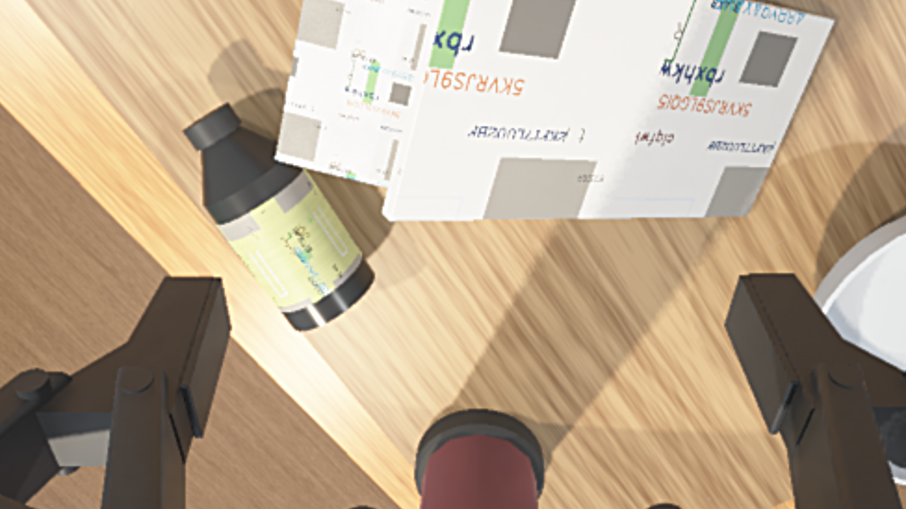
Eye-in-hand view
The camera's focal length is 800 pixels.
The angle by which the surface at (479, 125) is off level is 33 degrees.
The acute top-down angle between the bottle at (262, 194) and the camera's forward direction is 34 degrees.
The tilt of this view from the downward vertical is 26 degrees.
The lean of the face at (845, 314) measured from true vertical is 76 degrees.
